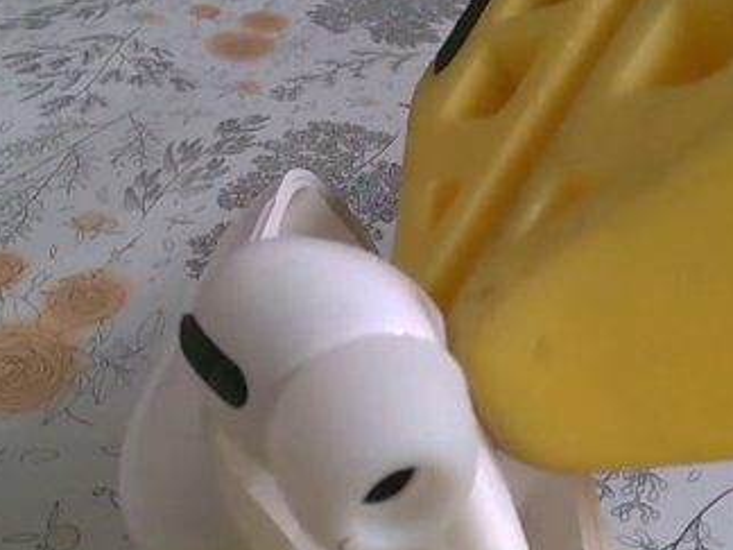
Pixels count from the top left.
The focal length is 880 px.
Please identify which of the glossy white plastic earbud at (324, 419) and the spot at pixel (489, 35) is nearest the camera.
=> Closer: the glossy white plastic earbud at (324, 419)
Check whether the distance from the camera to the spot at pixel (170, 10) is below 100 centimeters.
=> Yes.
What's the depth of the spot at pixel (249, 539) in this frame? [centimeters]
=> Approximately 5.7 centimeters.
Find the distance between the spot at pixel (234, 186) and the camera. [centimeters]
=> The spot at pixel (234, 186) sits about 42.1 centimeters away.
Could you tell me how far apart the glossy white plastic earbud at (324, 419) and the spot at pixel (170, 10) really are? [centimeters]
=> About 56.5 centimeters.
The spot at pixel (288, 35) farther than the spot at pixel (195, 191) by? [centimeters]
=> The spot at pixel (288, 35) is 14.6 centimeters farther back.
What distance separates the spot at pixel (93, 263) from the camera? [centimeters]
=> It's 36.7 centimeters away.
How far would I have to move to get from the spot at pixel (93, 263) to the spot at pixel (288, 35) in a straight line? [centimeters]
=> Roughly 24.9 centimeters in a straight line.
